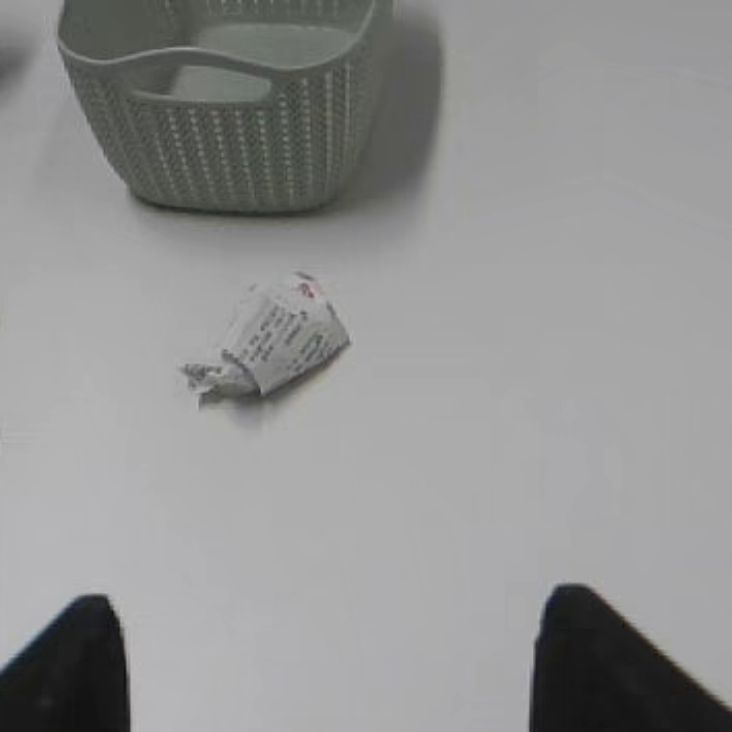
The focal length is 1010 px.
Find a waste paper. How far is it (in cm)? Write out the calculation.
Pixel: (265, 340)
Edges: (191, 383), (332, 302)
Size in the image = √((332 − 191)² + (383 − 302)²) = 163 px
Real size ≈ 7.3 cm
Distance from the camera = focal length × real size / size in the image = 1010 × 7.3 / 163 = 45.2 cm
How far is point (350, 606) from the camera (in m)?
0.38
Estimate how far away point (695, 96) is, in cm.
55.6
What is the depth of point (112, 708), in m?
0.11
